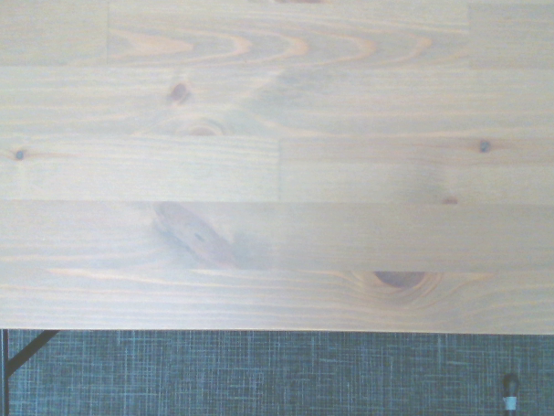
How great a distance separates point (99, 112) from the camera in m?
0.37

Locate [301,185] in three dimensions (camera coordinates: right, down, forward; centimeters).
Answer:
(1.6, -1.5, 36.7)

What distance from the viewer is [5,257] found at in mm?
374

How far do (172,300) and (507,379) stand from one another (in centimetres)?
94.0

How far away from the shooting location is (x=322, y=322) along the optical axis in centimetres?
36.5

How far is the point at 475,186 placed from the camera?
0.36 metres

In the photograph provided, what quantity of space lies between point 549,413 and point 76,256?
3.462ft

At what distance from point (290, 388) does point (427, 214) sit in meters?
0.82

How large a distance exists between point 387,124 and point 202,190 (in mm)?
130

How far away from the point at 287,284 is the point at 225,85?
0.14 meters

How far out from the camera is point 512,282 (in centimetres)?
35.6

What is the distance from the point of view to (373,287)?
362mm

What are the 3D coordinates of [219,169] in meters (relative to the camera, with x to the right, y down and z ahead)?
(-0.038, -0.026, 0.369)

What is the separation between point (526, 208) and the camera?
357mm

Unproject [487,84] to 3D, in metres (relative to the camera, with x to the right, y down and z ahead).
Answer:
(0.136, -0.079, 0.359)

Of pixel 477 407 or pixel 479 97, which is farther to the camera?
pixel 477 407

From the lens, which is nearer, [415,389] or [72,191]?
[72,191]

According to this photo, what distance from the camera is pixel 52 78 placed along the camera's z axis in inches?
14.61

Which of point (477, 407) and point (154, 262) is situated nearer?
point (154, 262)

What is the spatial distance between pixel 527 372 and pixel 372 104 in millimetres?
941

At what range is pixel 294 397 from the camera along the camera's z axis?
43.33 inches
